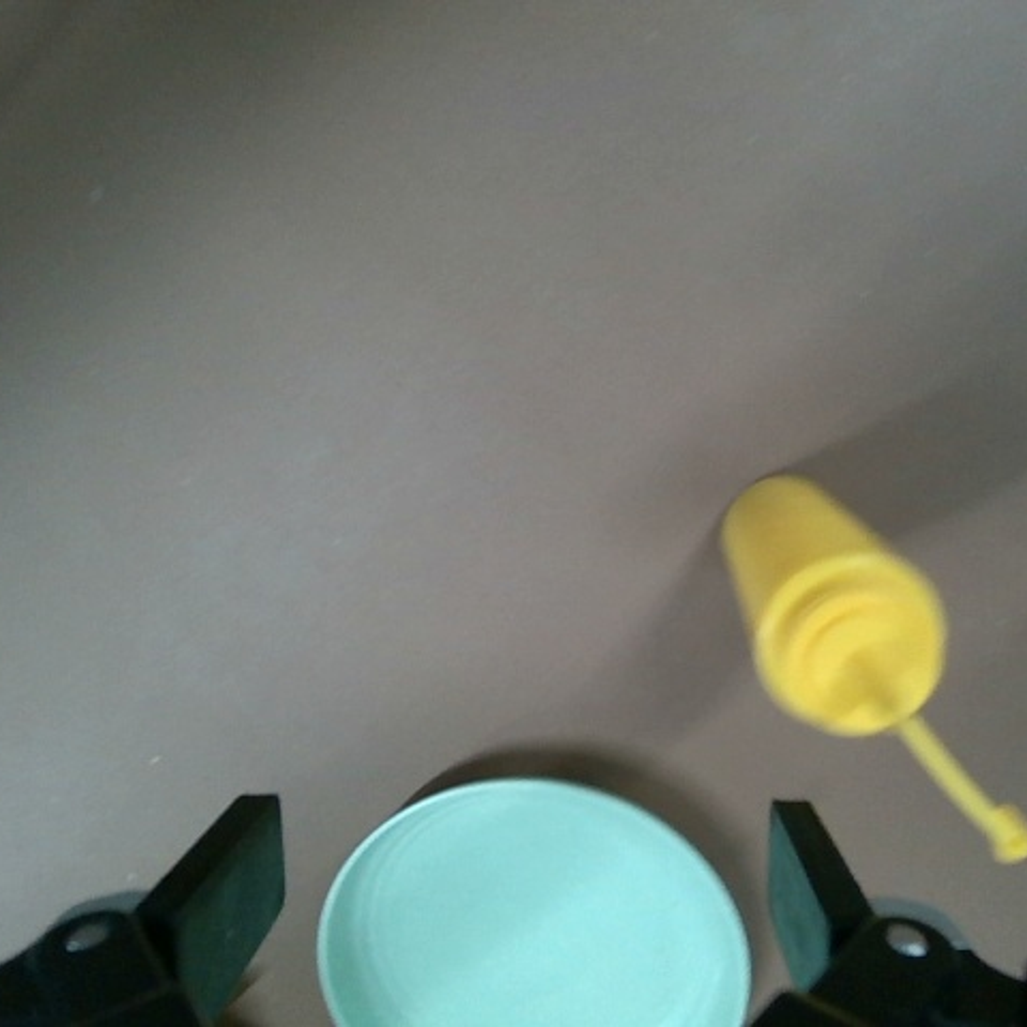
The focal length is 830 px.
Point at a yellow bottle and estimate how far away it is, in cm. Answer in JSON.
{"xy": [844, 619], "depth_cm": 20.3}
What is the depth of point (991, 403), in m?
0.333
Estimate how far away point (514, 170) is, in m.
0.328
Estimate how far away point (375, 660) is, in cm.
37.8
